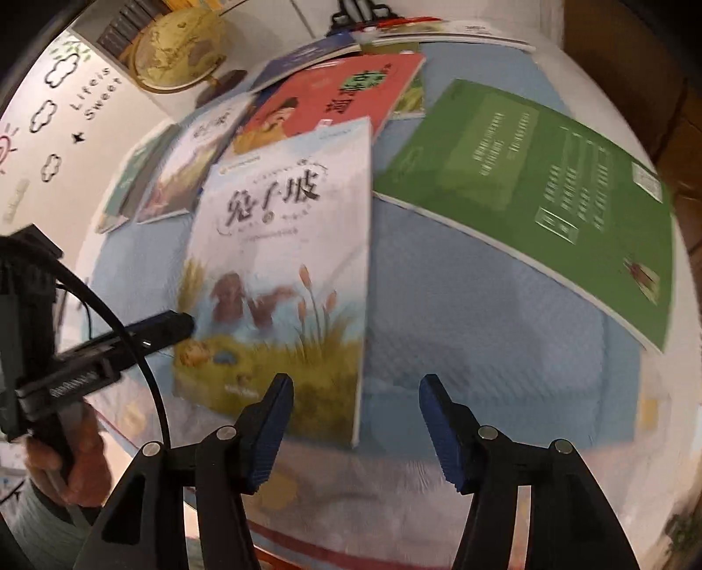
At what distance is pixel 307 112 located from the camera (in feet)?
0.65

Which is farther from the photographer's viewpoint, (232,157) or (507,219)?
(232,157)

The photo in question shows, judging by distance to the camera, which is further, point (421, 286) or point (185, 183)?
point (185, 183)

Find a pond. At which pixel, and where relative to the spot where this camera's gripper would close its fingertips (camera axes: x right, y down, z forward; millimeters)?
[285, 263], offset (-45, -66, 40)

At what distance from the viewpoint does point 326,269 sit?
15.9cm

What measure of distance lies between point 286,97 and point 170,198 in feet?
0.61

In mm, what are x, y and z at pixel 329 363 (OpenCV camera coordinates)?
(-13, 29, 147)

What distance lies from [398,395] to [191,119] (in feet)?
1.86

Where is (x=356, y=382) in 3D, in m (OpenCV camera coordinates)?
(0.002, 0.038, 0.140)

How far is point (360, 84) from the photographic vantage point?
191 millimetres

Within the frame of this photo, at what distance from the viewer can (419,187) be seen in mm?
147

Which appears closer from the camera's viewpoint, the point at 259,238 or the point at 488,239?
the point at 488,239

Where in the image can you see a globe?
(180, 53)

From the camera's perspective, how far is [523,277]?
0.385ft

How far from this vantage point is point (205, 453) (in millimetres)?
62

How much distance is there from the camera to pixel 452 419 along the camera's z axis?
7.7 centimetres

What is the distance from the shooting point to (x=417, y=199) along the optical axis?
146 millimetres

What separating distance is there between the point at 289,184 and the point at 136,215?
1.087 feet

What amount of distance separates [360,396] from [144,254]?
31.2 cm
